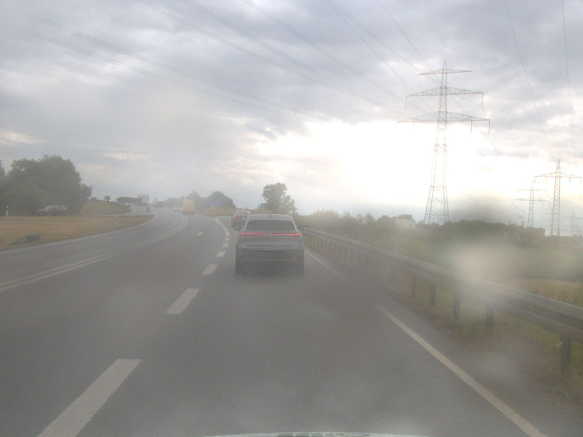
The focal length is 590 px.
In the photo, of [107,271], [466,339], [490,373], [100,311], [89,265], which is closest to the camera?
[490,373]

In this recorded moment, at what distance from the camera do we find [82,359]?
634cm

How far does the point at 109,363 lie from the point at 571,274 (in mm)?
50430

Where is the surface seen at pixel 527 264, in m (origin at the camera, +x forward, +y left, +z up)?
(50.35, -20.23, -3.74)

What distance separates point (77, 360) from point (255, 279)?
7595mm

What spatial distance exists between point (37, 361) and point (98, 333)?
4.80 feet

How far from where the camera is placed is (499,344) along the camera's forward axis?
7.17 meters

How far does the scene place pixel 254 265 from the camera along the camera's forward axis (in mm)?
13732

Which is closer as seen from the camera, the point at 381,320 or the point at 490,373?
the point at 490,373

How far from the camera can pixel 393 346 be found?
6.99 meters

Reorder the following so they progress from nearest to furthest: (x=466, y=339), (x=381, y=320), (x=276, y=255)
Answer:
(x=466, y=339)
(x=381, y=320)
(x=276, y=255)

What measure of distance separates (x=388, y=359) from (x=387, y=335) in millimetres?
1185

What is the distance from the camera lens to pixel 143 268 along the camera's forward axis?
16.2 m

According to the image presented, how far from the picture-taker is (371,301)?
10492 millimetres

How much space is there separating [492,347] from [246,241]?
24.7 ft

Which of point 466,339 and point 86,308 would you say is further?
point 86,308

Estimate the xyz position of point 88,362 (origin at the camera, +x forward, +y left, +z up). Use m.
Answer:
(6.13, 2.11, -1.43)

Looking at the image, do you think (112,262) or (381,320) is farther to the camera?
(112,262)

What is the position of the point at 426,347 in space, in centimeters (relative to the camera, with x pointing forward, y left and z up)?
(701, -160, -147)

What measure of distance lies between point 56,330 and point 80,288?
4554 millimetres

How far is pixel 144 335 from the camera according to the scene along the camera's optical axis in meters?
7.52

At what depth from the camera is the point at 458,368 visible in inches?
235

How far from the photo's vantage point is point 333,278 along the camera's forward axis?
14.2 m
